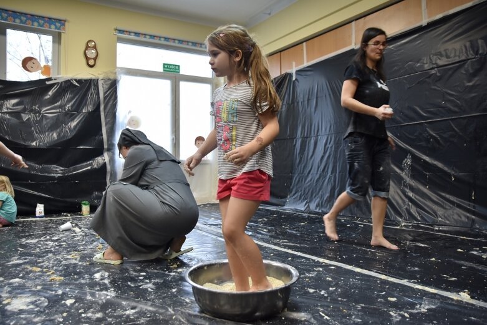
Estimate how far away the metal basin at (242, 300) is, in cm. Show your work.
Endpoints: (185, 279), (298, 279)
Real size ~ 36.2 cm
Size in the image = 298 - 185 = 113 px
Focal length ~ 360 px
Distance = focal length * real size / size in the image = 360 * 36.2 / 113 = 115.3 cm
